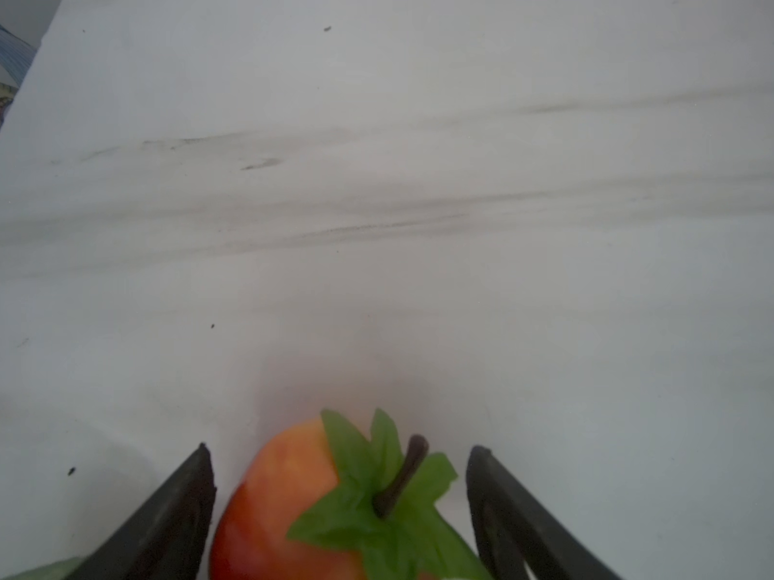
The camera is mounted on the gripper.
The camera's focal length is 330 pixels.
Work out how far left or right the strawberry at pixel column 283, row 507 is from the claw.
left 15 mm

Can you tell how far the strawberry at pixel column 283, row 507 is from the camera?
81 mm

